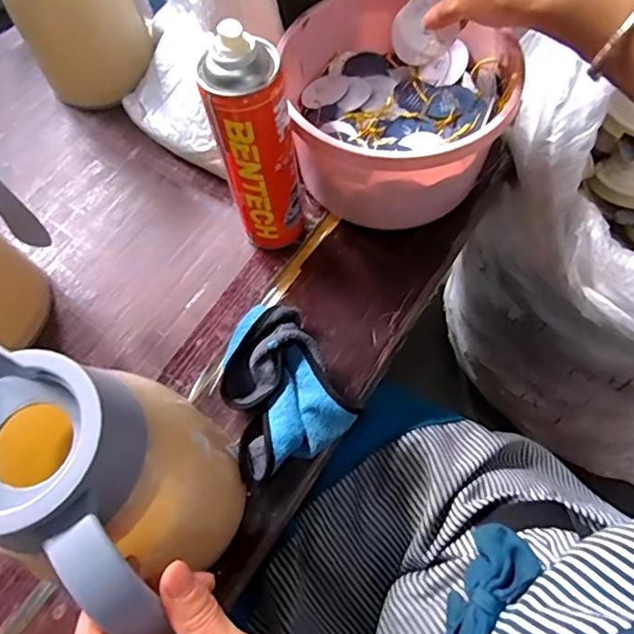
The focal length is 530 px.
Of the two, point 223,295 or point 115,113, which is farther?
point 115,113

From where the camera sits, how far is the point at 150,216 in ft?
1.908

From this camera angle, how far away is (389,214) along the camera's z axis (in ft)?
1.748

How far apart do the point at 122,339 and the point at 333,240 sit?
0.235 meters

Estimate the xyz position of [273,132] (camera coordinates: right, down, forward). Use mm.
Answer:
(-34, -147, 418)

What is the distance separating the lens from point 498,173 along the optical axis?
1.921ft

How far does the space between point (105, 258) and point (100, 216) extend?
0.058m

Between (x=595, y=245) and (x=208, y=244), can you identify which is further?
(x=208, y=244)

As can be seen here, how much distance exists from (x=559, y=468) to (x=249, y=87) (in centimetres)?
47.5

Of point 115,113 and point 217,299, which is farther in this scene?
point 115,113

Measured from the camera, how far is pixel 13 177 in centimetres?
62.5

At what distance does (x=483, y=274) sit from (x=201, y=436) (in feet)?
1.647

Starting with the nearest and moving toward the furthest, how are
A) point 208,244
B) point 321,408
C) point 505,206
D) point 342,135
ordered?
point 321,408, point 342,135, point 208,244, point 505,206

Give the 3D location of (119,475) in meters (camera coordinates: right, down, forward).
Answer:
(-0.100, 0.080, 0.272)

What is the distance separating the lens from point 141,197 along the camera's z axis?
0.593 meters

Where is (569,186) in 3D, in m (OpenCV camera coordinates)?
(0.248, -0.128, 0.515)

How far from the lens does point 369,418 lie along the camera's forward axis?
1.678 feet

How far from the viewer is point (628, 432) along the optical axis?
2.947 feet

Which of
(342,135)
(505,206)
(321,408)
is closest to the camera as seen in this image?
(321,408)

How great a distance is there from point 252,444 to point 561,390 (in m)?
0.532

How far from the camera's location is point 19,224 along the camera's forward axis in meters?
0.441

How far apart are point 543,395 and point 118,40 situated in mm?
768

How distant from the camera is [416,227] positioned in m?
0.560
